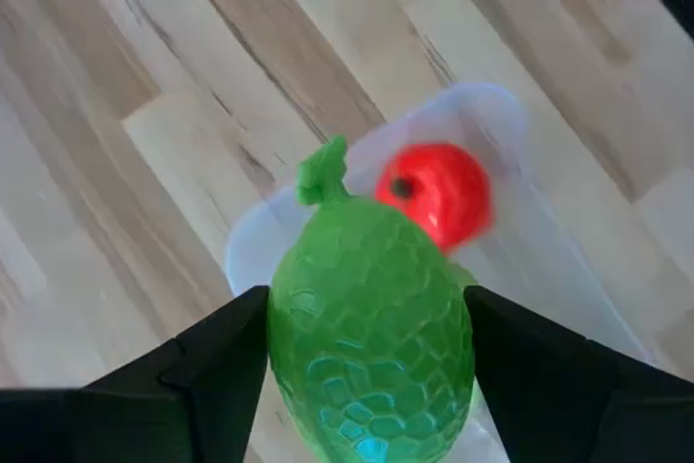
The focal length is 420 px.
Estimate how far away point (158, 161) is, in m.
0.246
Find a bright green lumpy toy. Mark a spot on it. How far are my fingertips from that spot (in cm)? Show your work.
Where the fingertips would meet: pixel (375, 308), depth ≈ 11.0 cm
Bright green lumpy toy: pixel (369, 326), depth ≈ 8.2 cm
Forward = object depth - fingertip depth = 8.2 - 11.0 = -2.8 cm
Right of the fingertips ≈ -0.4 cm
Down from the fingertips ≈ -0.1 cm
Straight-line distance = √(forward² + right² + down²) = √((-2.8)² + (-0.4)² + (-0.1)²) = 2.8 cm
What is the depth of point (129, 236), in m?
0.244
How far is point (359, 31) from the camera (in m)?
0.250
